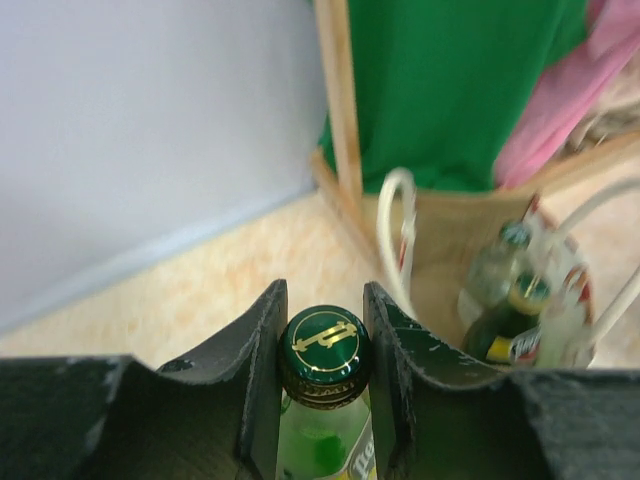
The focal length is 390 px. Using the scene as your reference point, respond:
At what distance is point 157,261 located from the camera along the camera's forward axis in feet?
2.008

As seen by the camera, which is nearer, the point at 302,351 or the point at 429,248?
the point at 302,351

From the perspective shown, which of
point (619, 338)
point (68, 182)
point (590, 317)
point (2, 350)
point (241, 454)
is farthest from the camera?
point (2, 350)

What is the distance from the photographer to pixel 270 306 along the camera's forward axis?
114 millimetres

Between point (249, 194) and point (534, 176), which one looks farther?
point (249, 194)

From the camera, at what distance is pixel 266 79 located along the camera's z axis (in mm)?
539

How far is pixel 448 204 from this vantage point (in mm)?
420

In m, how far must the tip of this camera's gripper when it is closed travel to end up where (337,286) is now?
0.389

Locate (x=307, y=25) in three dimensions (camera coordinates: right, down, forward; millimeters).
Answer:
(-23, -285, 514)

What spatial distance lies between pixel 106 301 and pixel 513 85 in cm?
60.0

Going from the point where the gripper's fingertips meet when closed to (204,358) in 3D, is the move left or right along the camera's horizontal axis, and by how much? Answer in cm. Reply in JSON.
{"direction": "left", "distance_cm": 2.5}

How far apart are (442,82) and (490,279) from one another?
0.784ft

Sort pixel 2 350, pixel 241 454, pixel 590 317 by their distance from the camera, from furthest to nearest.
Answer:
pixel 2 350 > pixel 590 317 > pixel 241 454

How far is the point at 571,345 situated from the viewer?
12.57 inches

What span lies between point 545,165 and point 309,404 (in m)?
0.581

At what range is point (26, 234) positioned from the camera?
518 millimetres

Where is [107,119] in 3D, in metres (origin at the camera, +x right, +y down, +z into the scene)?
(-0.266, -0.148, 0.474)

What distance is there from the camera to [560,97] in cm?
44.8

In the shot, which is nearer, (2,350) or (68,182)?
(68,182)

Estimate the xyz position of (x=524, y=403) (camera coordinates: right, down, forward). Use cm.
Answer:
(1.7, 1.4, 3.2)

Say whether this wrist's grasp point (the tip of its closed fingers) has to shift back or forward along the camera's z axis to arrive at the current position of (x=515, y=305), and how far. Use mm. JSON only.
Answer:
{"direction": "forward", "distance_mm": 154}

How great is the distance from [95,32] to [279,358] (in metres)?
0.459

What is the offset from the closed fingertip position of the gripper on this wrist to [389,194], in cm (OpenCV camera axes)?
(4.5, -5.2, 13.2)

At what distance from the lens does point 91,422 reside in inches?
1.24

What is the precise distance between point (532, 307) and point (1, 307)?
27.14 inches

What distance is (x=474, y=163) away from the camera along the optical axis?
0.512 m

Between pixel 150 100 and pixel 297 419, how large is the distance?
0.470m
